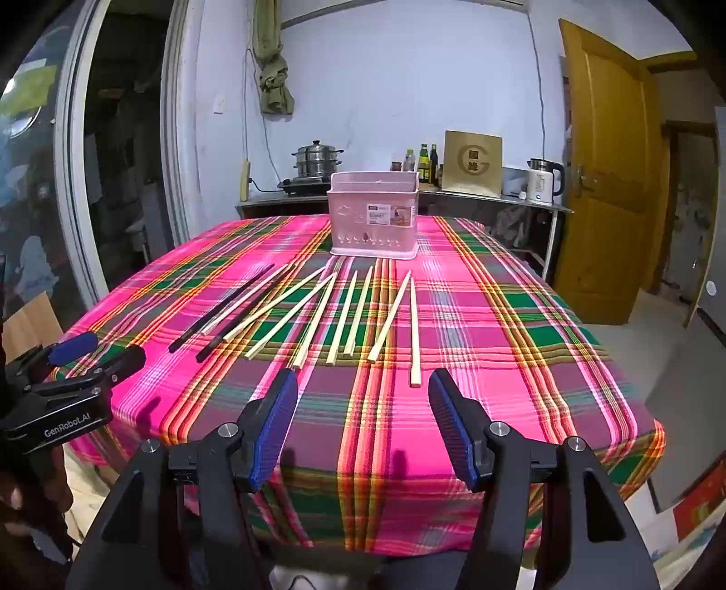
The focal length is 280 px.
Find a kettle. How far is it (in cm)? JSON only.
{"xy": [540, 187], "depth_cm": 108.1}
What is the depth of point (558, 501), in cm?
4.7
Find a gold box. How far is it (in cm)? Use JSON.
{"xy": [472, 156], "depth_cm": 110.8}
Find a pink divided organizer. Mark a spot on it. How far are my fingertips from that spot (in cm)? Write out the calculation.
Where the fingertips would meet: at (363, 381), depth ≈ 12.9 cm
Pink divided organizer: at (374, 208), depth ≈ 42.0 cm
Forward = object depth - fingertip depth = 42.0 - 12.9 = 29.1 cm
Right of the fingertips ≈ 2.0 cm
Down from the fingertips ≈ -18.8 cm
Total distance = √(forward² + right² + down²) = √(29.1² + 2.0² + (-18.8)²) = 34.7 cm
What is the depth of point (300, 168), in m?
1.433
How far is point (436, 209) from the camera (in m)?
1.581
